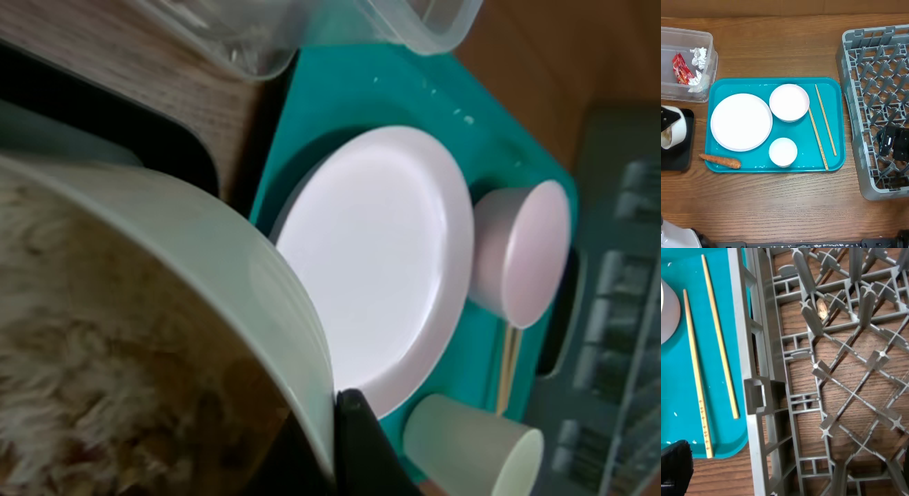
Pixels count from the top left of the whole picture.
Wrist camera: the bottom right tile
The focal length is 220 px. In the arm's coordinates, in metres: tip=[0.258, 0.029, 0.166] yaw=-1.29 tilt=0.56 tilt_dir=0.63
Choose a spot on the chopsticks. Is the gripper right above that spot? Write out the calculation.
Chopsticks: at (720, 340)
Where the gripper would land: (828, 414)
Error right in the image ≈ -0.144 m
Error up in the image ≈ 0.095 m
Image right, in the arm's axes = (cos(yaw), sin(yaw)) = (cos(-1.29), sin(-1.29)) = (0.277, -0.961)
Image up, in the arm's axes = (-sin(yaw), cos(yaw)) = (0.961, 0.277)
Move = error right × image right + error up × image up = -0.144 × (0.277, -0.961) + 0.095 × (0.961, 0.277) = (0.051, 0.165) m
Goal = tip + move = (0.258, 0.029) + (0.051, 0.165) = (0.309, 0.194) m
Length of the move = √(0.051² + 0.165²) = 0.173 m
Lined up (within 0.02 m)? 0.173 ≥ 0.02, so no
